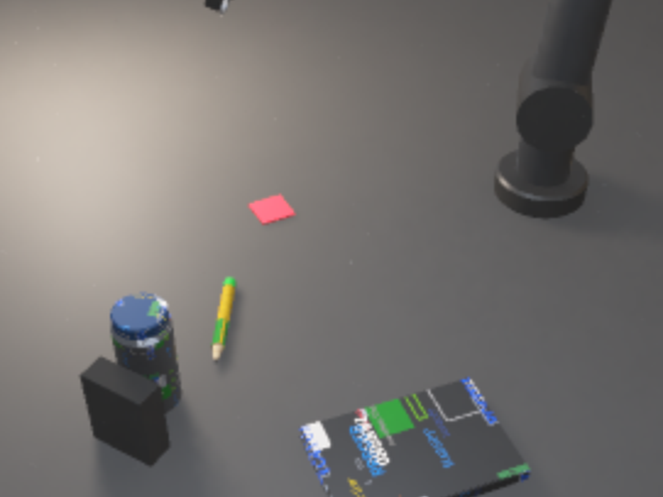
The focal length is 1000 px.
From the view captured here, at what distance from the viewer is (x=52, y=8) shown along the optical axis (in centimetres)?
174.4

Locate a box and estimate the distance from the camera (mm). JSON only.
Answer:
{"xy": [125, 410], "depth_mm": 942}

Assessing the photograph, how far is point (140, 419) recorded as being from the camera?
0.938 m

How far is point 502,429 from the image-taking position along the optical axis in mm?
1001

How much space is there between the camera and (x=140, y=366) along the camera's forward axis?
3.203 ft

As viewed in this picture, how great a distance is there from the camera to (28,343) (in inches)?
43.85

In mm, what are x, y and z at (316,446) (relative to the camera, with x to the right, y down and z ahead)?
(-15, 197, 984)

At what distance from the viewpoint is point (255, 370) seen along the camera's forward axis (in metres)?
1.083

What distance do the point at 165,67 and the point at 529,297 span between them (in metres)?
0.732

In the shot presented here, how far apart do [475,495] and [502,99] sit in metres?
0.745

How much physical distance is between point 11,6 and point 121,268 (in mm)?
756

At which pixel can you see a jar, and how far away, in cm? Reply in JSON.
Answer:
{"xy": [148, 343], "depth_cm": 96.1}

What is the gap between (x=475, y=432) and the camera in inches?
39.32

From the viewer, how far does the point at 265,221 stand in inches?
50.45

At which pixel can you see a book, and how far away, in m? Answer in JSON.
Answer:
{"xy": [412, 456], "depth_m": 0.975}

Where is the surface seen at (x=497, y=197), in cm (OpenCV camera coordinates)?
(22.0, -6.7, 132.0)
